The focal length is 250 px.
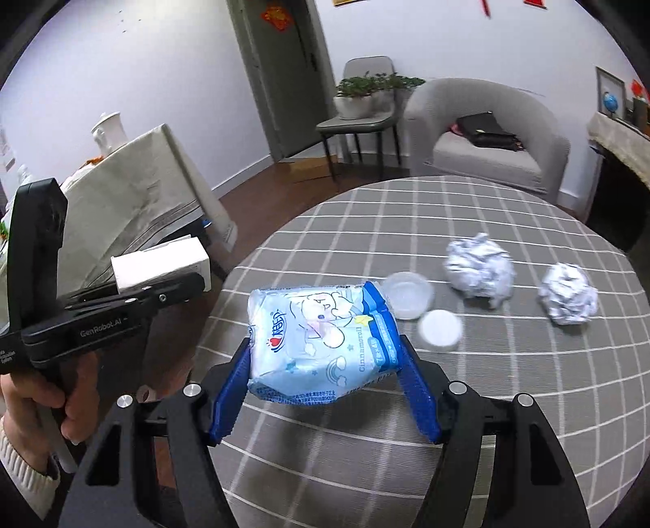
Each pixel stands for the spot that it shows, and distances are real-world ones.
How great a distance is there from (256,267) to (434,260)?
176mm

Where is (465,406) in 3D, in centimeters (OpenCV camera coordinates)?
(4.4, 4.1, 6.1)

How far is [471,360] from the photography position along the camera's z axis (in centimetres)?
13.8

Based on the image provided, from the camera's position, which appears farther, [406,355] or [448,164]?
[448,164]

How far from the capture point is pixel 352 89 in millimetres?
1007

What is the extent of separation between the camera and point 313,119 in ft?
7.863

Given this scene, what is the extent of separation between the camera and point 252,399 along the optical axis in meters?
0.152

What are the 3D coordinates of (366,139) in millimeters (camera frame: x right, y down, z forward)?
(299, -967, 1586)

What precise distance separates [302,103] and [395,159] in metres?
1.393

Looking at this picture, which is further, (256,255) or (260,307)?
(256,255)

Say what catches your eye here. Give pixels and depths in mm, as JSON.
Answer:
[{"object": "pack", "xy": [321, 341], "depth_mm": 101}, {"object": "gray armchair", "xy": [487, 134], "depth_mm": 800}, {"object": "table", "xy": [379, 443], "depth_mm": 117}, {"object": "desk", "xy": [466, 211], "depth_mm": 254}]

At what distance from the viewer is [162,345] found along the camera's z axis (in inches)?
34.52

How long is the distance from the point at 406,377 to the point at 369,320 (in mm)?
32

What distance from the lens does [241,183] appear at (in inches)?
80.73

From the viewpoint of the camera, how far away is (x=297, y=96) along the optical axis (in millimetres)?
2110

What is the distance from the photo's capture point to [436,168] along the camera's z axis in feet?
2.897

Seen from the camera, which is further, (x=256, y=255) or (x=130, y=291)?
(x=256, y=255)

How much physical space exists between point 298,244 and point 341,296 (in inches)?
6.23
